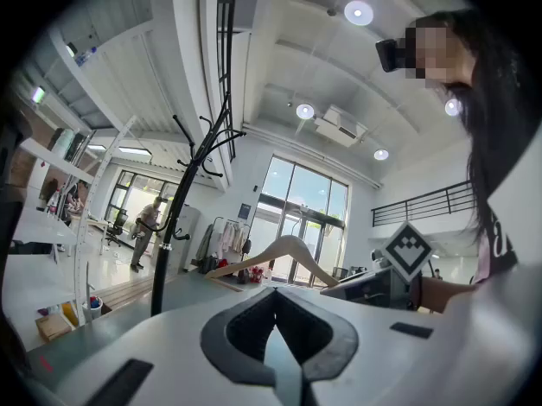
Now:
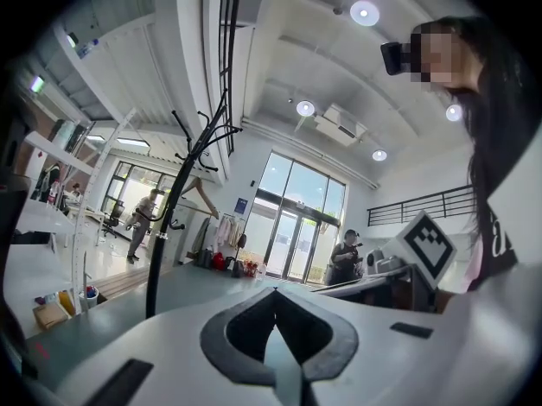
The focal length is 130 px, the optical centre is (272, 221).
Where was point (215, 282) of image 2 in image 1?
[221, 288]
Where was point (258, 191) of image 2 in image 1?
[260, 196]
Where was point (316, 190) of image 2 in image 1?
[319, 192]
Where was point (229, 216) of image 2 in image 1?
[233, 222]
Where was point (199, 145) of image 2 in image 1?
[202, 150]
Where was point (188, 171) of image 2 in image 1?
[192, 177]
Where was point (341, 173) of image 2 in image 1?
[343, 174]
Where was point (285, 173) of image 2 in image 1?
[287, 176]
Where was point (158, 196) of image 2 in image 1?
[161, 204]
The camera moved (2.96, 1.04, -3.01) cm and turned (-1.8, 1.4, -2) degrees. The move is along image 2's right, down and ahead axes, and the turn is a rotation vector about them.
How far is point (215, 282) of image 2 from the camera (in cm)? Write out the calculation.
In image 1: (221, 288)
Lens distortion: too large to triangulate
Estimated depth ≈ 242.2 cm
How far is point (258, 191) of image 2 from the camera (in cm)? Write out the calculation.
In image 1: (260, 196)
Lens distortion: small
Corrected for the turn = (260, 196) rotated by (1.8, -1.4, 2) degrees = (258, 191)
Shift in x = 258 − 258 = 0 px, too small to triangulate
Estimated depth ≈ 420.8 cm
